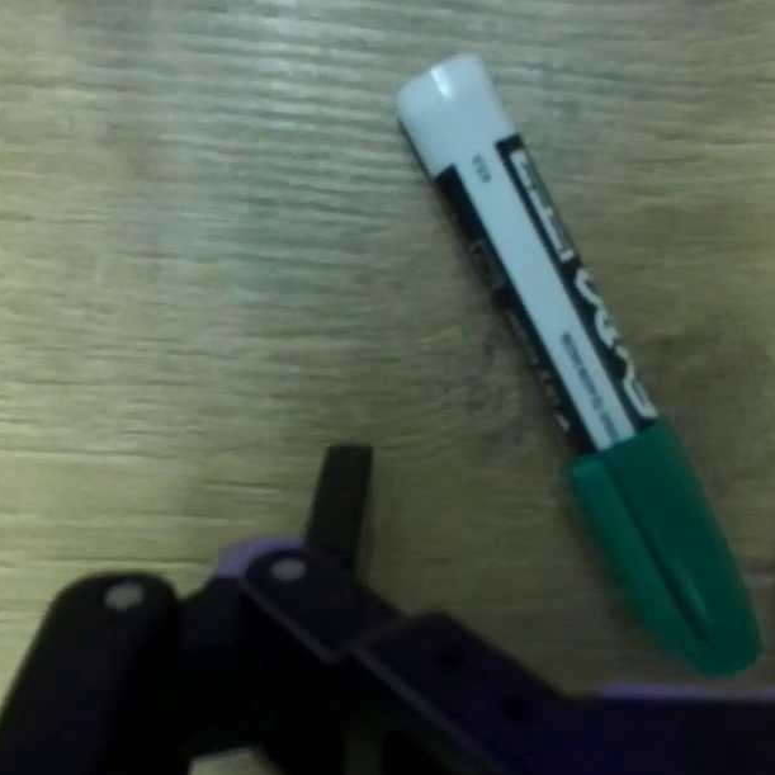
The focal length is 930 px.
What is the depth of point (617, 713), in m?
0.09
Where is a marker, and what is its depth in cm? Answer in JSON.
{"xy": [582, 364], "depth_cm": 16.9}
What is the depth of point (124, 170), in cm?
18.3
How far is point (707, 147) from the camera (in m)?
0.19
